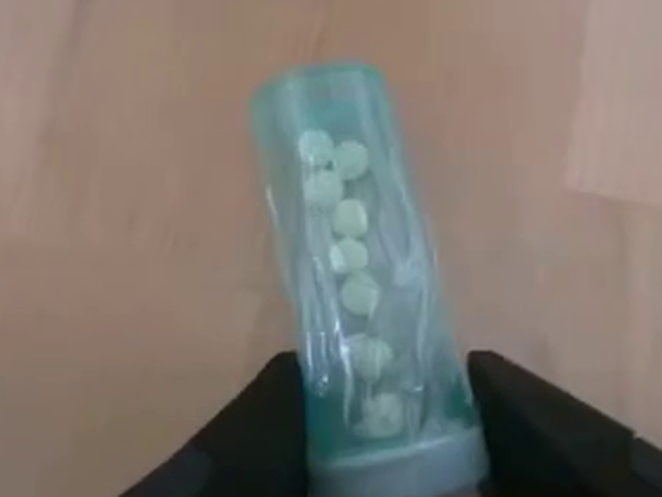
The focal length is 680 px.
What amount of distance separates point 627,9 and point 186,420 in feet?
0.342

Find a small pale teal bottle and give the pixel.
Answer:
(368, 274)

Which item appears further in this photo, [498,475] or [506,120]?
[506,120]

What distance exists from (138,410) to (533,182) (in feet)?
0.246

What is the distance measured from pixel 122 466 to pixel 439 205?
6.6 centimetres

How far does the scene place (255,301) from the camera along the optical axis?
4.36 inches

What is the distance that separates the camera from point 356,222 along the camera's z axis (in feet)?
0.317

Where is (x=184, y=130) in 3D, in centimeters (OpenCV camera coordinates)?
(-2.5, -2.0, 11.8)

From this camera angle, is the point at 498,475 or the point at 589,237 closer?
the point at 498,475

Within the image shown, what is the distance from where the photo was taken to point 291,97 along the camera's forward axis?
0.344ft

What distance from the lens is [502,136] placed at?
117 mm

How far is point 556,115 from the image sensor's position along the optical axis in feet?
0.385

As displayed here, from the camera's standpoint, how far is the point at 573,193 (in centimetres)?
11.4

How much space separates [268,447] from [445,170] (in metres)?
0.061

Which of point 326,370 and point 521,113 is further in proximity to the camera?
point 521,113

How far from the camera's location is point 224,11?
0.402 ft

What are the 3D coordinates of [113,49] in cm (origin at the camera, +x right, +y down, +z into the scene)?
(-3.8, -3.5, 12.1)

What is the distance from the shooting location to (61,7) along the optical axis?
12.4 cm
